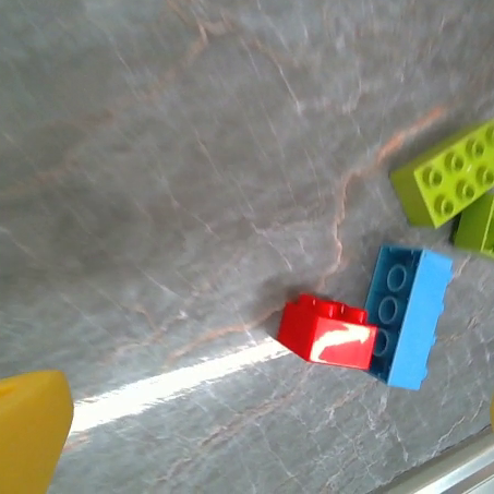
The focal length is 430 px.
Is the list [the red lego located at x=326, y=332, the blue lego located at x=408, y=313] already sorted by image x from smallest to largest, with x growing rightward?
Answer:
yes
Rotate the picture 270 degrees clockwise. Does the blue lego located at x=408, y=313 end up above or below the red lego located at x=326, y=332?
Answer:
above
